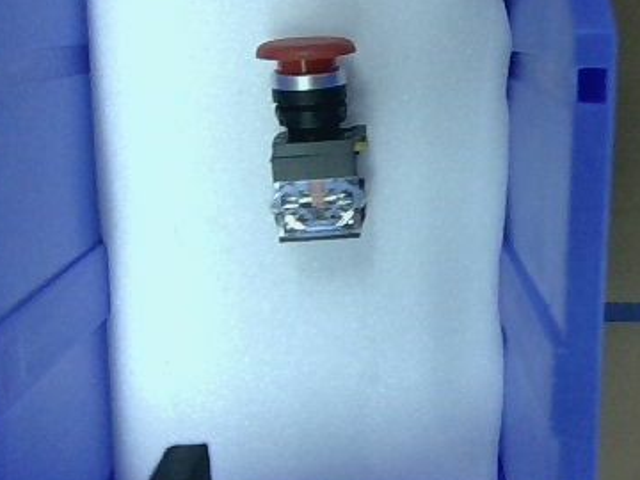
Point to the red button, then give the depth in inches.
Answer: 313,136, 12.4 inches
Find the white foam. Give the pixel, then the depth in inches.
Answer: 187,358, 14.1 inches
